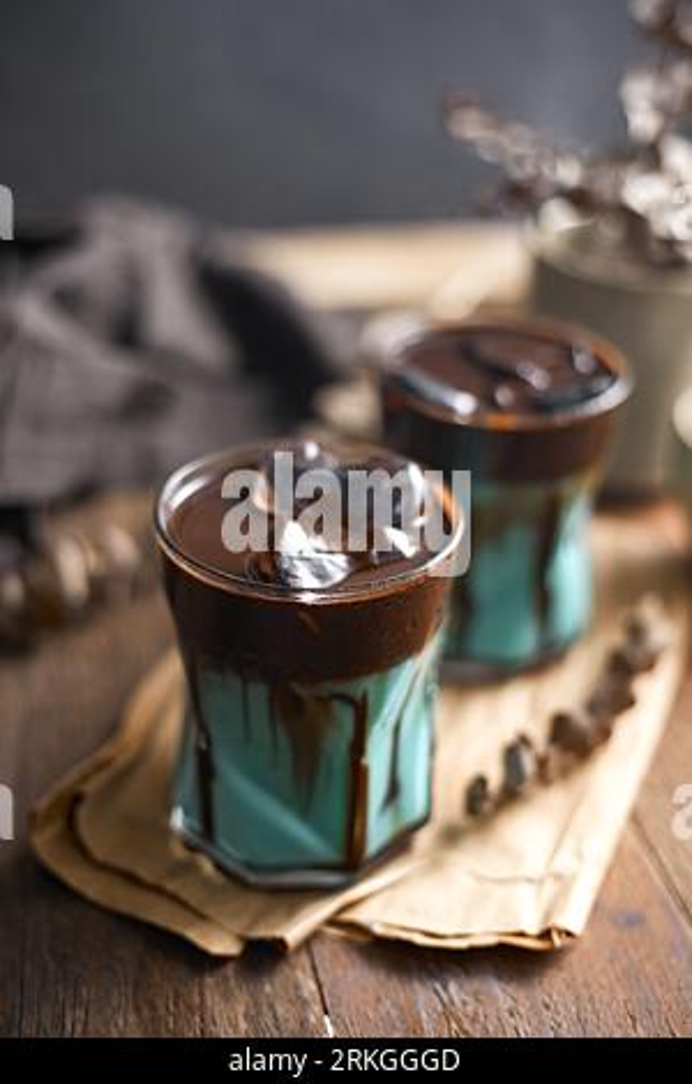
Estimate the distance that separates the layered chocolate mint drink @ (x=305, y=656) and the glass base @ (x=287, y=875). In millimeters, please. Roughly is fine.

~67mm

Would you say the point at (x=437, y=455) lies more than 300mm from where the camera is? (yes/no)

yes

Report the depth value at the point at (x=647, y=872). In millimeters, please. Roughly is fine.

~613mm

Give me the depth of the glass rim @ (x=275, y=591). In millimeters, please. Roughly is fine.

~563mm

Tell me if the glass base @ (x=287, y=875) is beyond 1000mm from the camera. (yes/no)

no

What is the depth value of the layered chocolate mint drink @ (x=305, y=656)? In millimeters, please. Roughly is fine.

~572mm

